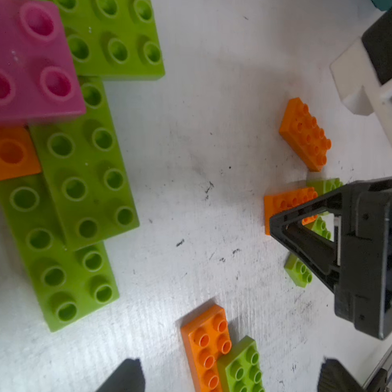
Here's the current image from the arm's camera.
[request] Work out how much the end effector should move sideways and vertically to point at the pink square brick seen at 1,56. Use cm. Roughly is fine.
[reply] left 6 and up 9
